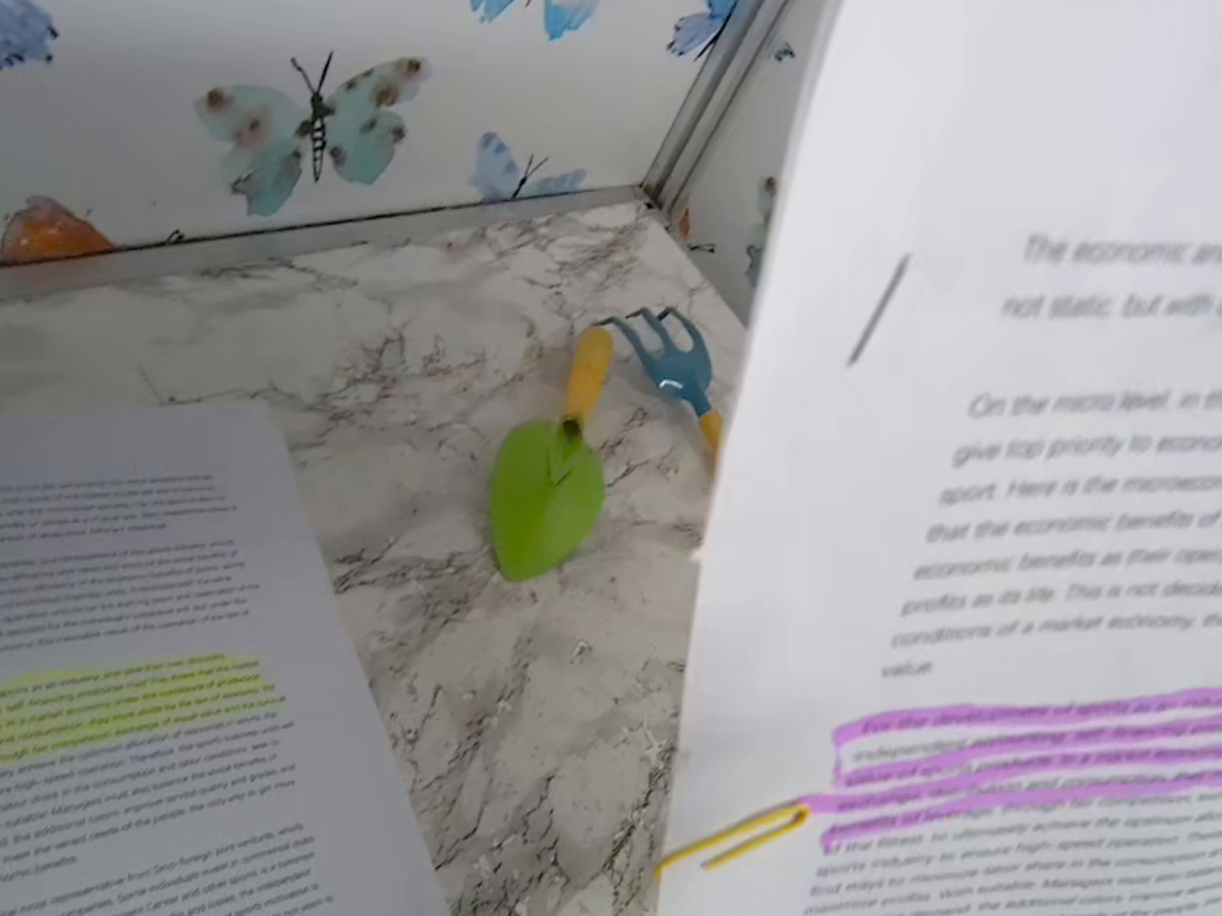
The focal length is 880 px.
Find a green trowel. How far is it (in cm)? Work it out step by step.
Position in the image: (545, 488)
Edge pixels: (499, 450), (596, 456)
Size in pixels = √((596 - 499)² + (456 - 450)²) = 97 px
True size ≈ 6.1 cm
Depth = focal length × true size / size in pixels = 880 × 6.1 / 97 = 55.3 cm
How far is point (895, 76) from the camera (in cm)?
9.0
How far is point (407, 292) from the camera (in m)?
0.600
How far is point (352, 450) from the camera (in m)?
0.508
